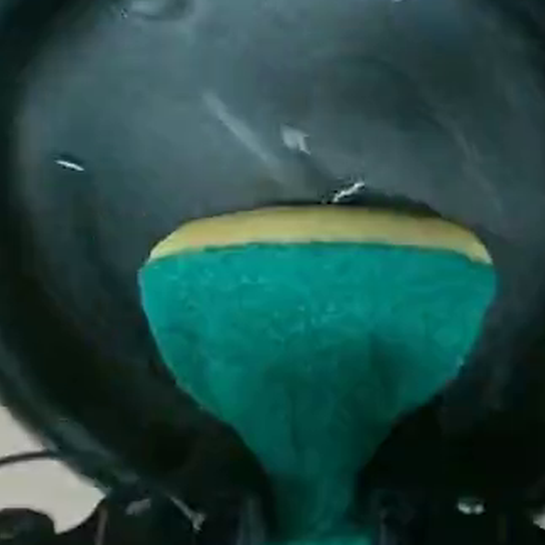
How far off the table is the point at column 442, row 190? About 0 millimeters.
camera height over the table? About 144 millimeters.
